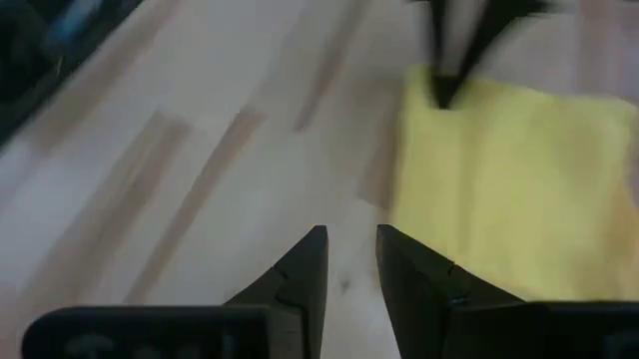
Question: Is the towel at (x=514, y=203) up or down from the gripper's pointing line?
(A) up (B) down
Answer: B

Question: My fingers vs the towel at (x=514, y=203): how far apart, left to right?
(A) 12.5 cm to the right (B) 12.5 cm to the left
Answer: A

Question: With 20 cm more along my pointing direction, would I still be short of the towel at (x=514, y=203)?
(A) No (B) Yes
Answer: A

